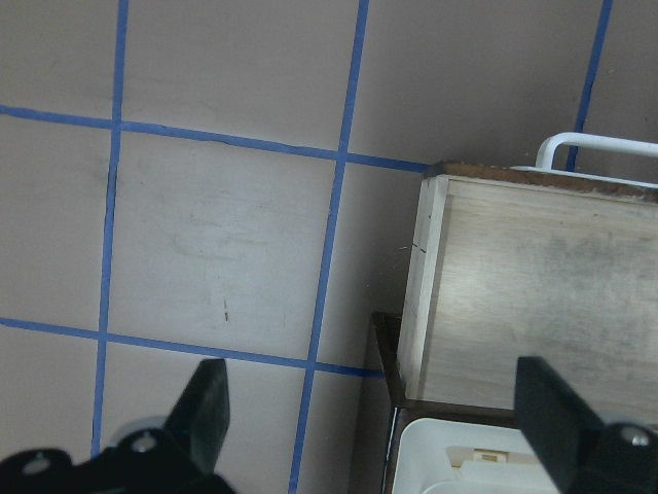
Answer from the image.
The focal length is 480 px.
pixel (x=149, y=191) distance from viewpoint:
51.4 centimetres
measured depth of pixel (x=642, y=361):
40.7 centimetres
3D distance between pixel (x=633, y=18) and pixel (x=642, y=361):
33.8 centimetres
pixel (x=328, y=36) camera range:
48.7 centimetres
